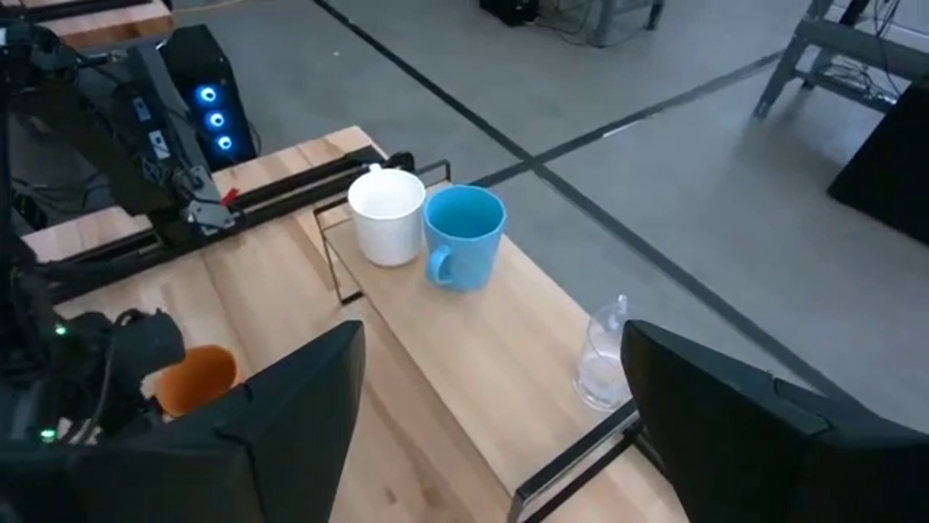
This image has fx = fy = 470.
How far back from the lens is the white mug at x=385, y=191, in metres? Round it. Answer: 0.55 metres
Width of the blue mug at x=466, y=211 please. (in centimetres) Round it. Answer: 8 centimetres
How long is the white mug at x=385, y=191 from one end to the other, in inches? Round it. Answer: 4 inches
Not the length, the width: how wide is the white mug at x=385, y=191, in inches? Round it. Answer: 3 inches
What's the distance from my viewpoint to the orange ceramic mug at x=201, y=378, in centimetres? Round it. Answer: 58 centimetres
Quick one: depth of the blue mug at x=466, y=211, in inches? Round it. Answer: 22 inches
